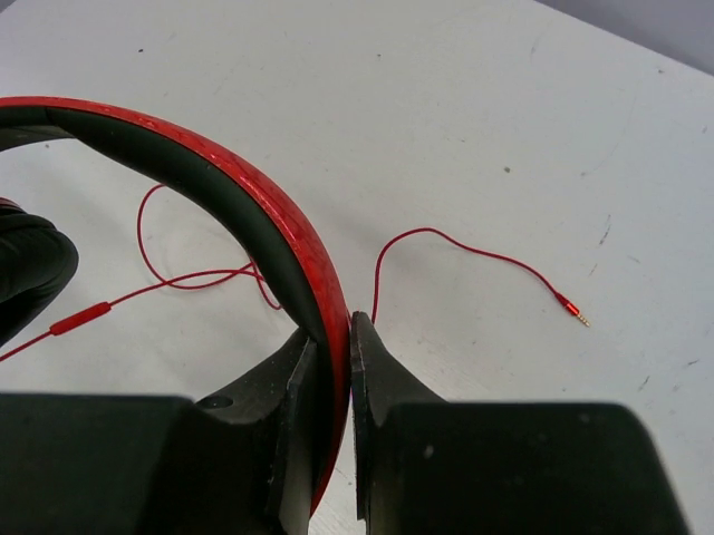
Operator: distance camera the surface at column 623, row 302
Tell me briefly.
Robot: The z-distance from the camera to the surface at column 623, row 302 is 38.4 centimeters.
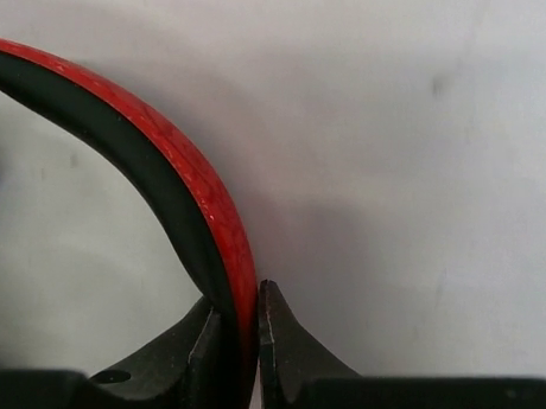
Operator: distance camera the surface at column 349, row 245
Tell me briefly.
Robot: The z-distance from the camera to the surface at column 349, row 245 is 14.4 centimeters.
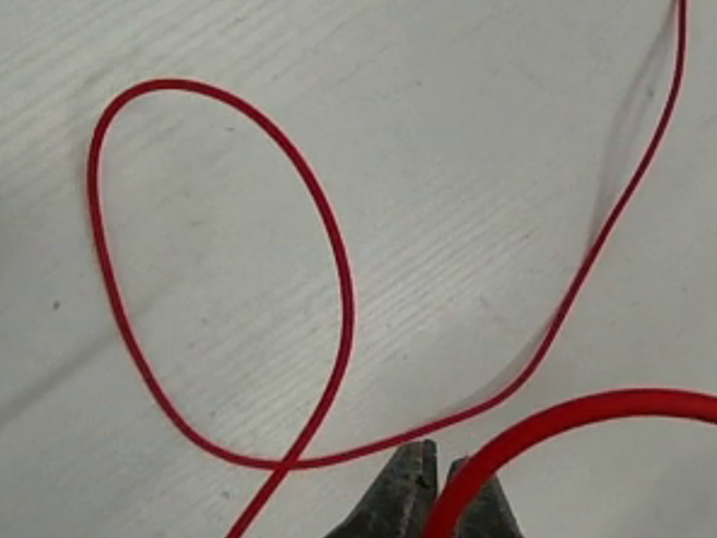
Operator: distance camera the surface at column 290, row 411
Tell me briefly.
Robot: The z-distance from the camera to the surface at column 290, row 411 is 32.8 centimeters.
